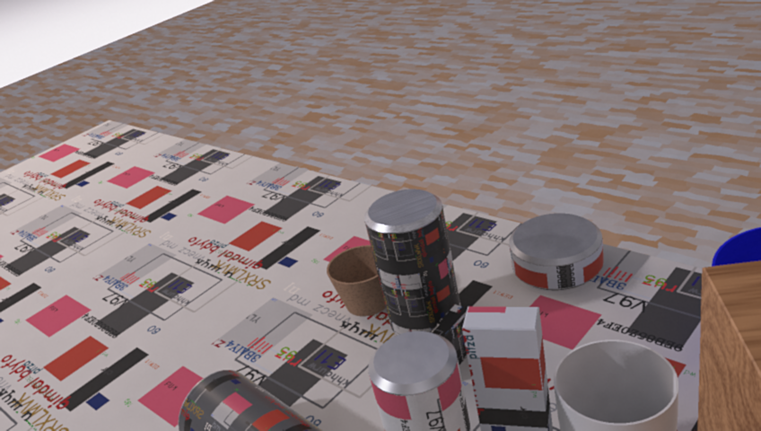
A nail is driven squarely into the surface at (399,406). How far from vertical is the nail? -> Around 90 deg.
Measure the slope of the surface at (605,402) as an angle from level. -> Around 85 deg.
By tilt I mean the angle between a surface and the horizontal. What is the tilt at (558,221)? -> Around 0 deg.
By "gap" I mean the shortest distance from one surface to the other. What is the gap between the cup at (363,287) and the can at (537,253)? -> Around 11.2 cm.
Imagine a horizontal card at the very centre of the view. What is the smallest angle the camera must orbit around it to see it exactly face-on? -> Around 60 deg.
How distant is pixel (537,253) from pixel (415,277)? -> Around 12.9 cm.
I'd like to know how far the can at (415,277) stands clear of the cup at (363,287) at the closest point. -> Around 0.5 cm.
